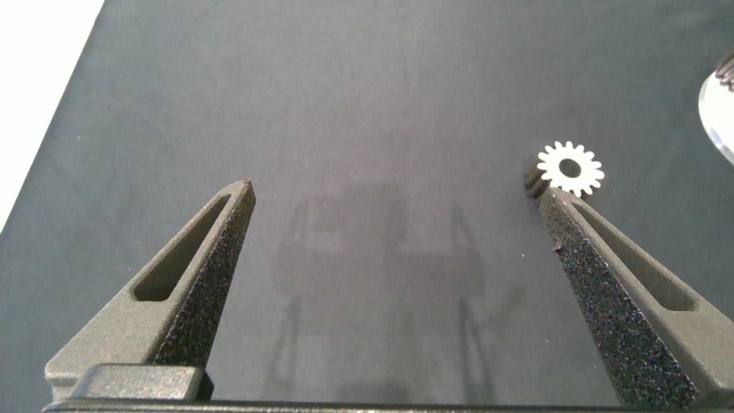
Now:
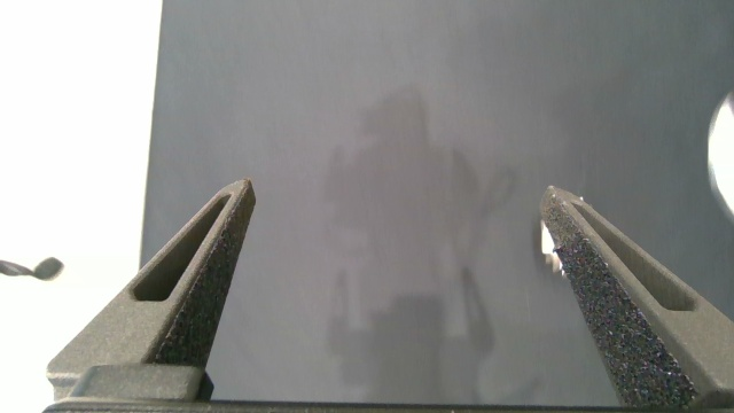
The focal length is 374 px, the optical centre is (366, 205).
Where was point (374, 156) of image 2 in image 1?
[347, 85]
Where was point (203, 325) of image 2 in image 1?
on the gripper
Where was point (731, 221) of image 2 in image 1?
out of view
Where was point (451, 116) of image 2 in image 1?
[434, 55]
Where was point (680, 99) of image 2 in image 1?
[666, 59]
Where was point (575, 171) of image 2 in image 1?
[567, 114]
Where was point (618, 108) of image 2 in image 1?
[606, 62]
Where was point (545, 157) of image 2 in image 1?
[535, 99]
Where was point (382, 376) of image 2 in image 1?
[334, 334]
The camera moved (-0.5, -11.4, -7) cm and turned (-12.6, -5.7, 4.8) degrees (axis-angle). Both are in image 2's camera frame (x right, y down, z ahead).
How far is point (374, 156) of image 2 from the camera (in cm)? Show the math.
In image 1: (347, 85)
Lens distortion: small
Without the rotation = (347, 85) rotated by (12.6, 5.7, -4.8) degrees = (370, -13)
Disparity in y = -13 - 156 = -169 px
Pixels from centre = -13 - 205 = -218 px
Depth = (focal length * move down - pixels from centre * move ahead) / disparity = (374 * (-11.4) - (-218) * (-7)) / (-169) = (-4263.6 - 1526) / (-169) = -5789.6 / (-169) = 34.3 cm
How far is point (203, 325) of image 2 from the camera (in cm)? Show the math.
In image 1: it moves with the camera, so can't triangulate
Estimated depth ~ 8.5 cm
